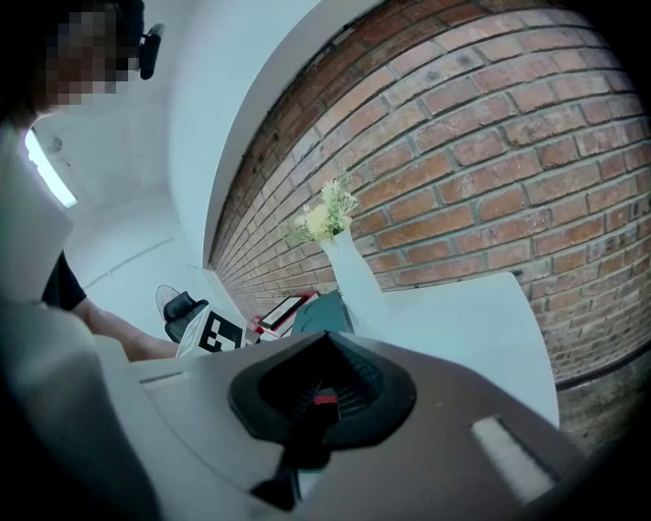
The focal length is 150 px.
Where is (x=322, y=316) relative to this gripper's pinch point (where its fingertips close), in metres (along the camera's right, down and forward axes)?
(-0.007, 0.098, 0.275)

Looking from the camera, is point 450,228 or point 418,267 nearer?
point 450,228

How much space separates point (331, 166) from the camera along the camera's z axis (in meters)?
0.388

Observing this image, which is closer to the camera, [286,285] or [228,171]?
[228,171]

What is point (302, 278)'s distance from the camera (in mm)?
704

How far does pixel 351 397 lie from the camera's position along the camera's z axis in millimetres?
73

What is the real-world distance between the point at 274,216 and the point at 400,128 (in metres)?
0.548

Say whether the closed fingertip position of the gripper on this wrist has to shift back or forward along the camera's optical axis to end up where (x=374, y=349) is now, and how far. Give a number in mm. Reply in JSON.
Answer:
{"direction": "back", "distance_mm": 27}

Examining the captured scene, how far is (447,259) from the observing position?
321 mm

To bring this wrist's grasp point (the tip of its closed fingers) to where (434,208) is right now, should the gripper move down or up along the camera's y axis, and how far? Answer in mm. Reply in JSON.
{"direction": "up", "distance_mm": 165}

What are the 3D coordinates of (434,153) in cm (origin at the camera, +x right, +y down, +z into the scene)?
(21.9, -21.7, 24.2)

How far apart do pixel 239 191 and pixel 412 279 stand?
0.876m

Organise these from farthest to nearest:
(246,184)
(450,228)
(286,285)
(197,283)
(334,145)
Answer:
(197,283) > (286,285) > (246,184) > (334,145) > (450,228)

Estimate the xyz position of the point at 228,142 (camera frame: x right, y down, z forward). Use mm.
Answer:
(-340, -394, 394)

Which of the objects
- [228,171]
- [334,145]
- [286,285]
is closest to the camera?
[334,145]

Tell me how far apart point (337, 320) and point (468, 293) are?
0.308 metres

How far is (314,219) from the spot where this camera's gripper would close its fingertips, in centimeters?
23.3

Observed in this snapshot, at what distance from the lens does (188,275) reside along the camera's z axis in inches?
79.03

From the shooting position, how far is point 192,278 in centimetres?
203.9

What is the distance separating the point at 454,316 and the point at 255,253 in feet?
3.180

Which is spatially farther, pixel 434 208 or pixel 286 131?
pixel 286 131

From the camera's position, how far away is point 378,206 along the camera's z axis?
0.367m

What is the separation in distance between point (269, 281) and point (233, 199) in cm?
55.1

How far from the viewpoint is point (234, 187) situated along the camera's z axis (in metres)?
0.726

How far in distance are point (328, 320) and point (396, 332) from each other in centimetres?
16.0

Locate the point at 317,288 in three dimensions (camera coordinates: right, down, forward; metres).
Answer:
(-0.046, 0.133, 0.672)

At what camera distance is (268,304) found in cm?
119.6
